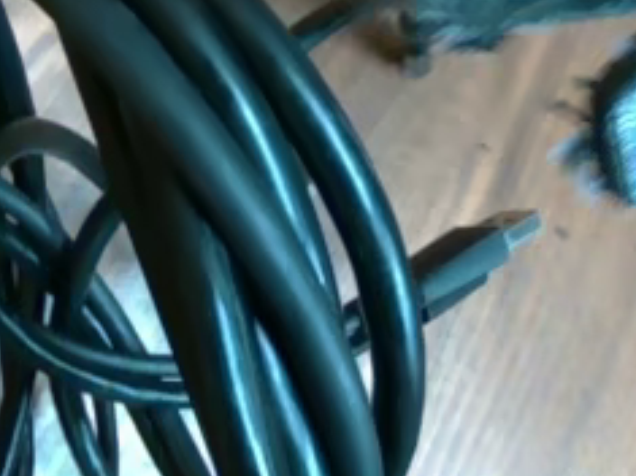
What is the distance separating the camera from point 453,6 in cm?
13.2

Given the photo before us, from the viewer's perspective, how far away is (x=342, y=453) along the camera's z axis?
0.066 metres

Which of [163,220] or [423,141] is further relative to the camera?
[423,141]

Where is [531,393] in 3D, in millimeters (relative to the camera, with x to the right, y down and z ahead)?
(71, 52, 290)

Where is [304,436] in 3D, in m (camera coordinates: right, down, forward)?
(-0.001, 0.015, 0.064)

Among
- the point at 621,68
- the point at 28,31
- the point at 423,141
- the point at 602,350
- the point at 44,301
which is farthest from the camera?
the point at 602,350

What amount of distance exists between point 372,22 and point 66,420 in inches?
4.80

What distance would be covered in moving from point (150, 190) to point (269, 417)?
0.061 ft

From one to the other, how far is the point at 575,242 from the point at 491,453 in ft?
0.249

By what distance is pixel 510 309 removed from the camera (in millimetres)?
276

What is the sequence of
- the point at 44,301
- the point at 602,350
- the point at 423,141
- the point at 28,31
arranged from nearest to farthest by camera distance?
1. the point at 44,301
2. the point at 28,31
3. the point at 423,141
4. the point at 602,350

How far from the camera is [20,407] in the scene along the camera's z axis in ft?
0.529

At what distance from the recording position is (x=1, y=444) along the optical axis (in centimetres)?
16.1

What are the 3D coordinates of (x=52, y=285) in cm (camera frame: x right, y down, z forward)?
(-4.3, 0.8, 14.2)

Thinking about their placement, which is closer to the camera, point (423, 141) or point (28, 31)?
point (28, 31)

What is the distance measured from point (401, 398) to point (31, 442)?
11.1 cm

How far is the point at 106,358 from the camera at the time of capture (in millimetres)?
143

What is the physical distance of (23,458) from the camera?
6.47 inches

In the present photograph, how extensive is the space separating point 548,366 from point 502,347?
0.028m

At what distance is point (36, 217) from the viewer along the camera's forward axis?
137 millimetres

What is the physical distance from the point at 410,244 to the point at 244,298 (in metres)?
0.182

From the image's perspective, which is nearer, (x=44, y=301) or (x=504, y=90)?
(x=44, y=301)

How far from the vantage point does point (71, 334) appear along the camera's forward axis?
0.143 meters
